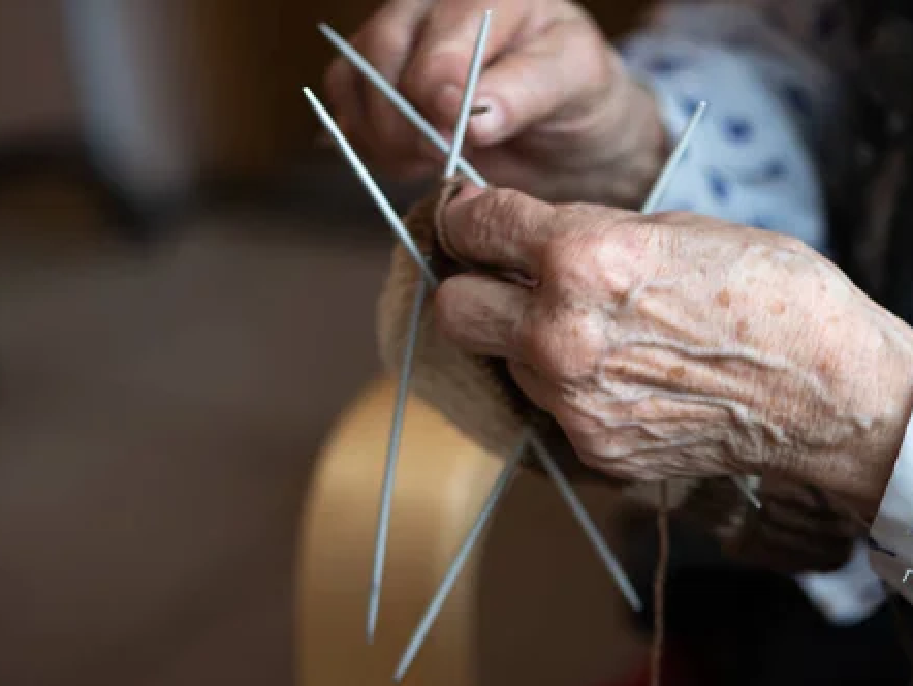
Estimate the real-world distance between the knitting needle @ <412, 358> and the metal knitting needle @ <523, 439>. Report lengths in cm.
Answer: Approximately 4.5cm.
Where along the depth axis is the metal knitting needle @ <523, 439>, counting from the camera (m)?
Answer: Roughly 0.604m from the viewpoint.
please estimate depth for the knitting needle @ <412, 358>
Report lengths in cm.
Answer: About 59.7cm.
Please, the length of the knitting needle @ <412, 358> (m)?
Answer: I'd say 0.196m.
